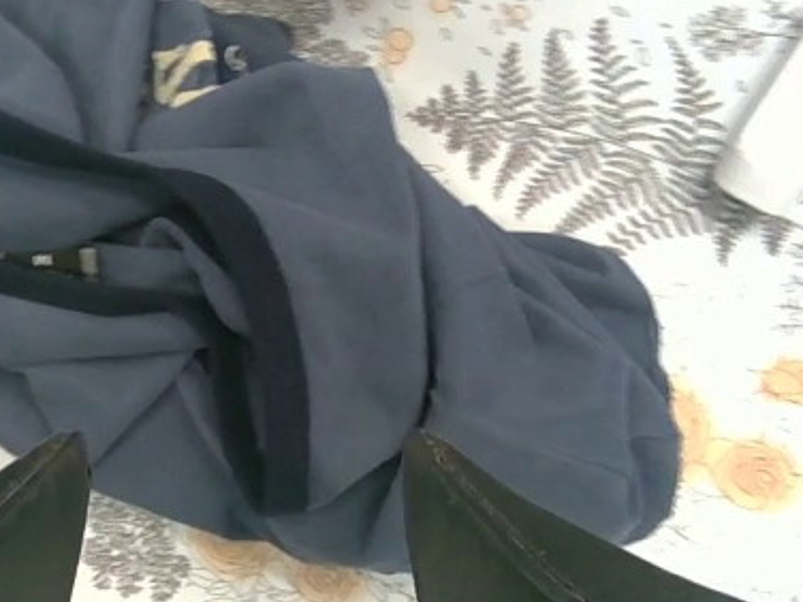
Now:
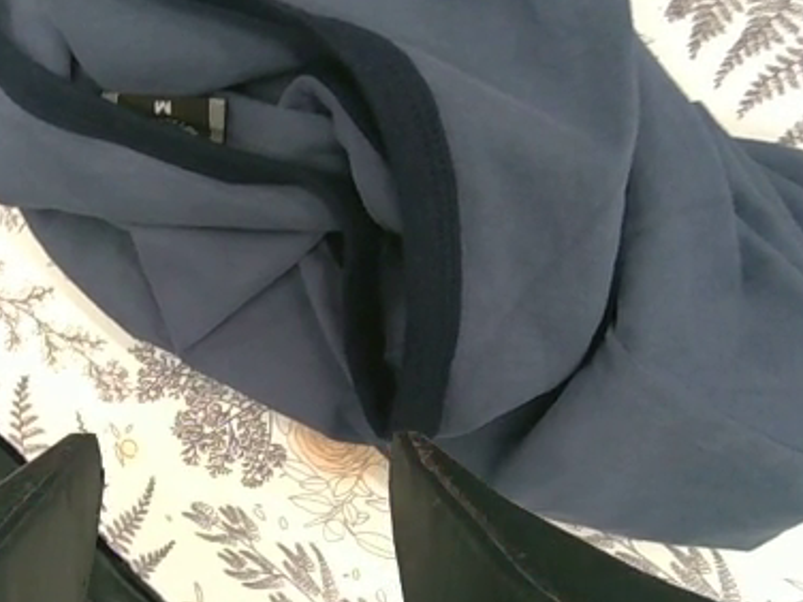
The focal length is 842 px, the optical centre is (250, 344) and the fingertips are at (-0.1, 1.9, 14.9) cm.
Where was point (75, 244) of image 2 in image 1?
out of view
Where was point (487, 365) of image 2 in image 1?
[340, 434]
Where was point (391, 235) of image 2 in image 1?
[244, 338]
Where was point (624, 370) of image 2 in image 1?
[451, 422]
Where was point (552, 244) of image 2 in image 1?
[371, 324]
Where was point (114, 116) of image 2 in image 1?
[1, 271]
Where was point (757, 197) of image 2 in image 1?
[528, 271]
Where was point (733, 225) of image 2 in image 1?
[513, 293]
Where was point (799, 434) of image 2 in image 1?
[599, 452]
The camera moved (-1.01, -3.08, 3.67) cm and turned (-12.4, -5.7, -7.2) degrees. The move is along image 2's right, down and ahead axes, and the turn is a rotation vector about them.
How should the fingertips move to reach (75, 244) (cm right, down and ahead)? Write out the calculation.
Same point in image 1: out of view, so can't triangulate
Estimated depth ~ 31.6 cm
Right of the camera = (x - centre x) * depth / focal length = (75 - 250) * 31.6 / 842 = -6.6 cm
Down from the camera = (y - centre y) * depth / focal length = (244 - 344) * 31.6 / 842 = -3.8 cm
Offset = (right, down, depth) - fingertips = (-6.6, -3.8, 31.6) - (-0.1, 1.9, 14.9) = (-6.5, -5.7, 16.7) cm
Is that point where the fingertips would close? no
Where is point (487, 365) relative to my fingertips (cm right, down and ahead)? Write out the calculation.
Same point in image 1: (340, 434)
Lens distortion: small
With the camera's turn undone = (340, 434) rotated by (12.4, 5.7, 7.2) degrees = (425, 267)
Parallax in y = 267 - 365 = -98 px
Pixels from centre = 267 - 344 = -77 px
Depth = (focal length * move down - pixels from centre * move ahead) / parallax = (842 * (-3.08) - (-77) * 3.67) / (-98) = (-2593.36 - (-282.59)) / (-98) = -2310.77 / (-98) = 23.6 cm
Right of the camera = (x - centre x) * depth / focal length = (487 - 250) * 23.6 / 842 = 6.6 cm
Down from the camera = (y - centre y) * depth / focal length = (365 - 344) * 23.6 / 842 = 0.6 cm
Offset = (right, down, depth) - fingertips = (6.6, 0.6, 23.6) - (-0.1, 1.9, 14.9) = (6.7, -1.3, 8.7) cm
Is that point where the fingertips would close? no
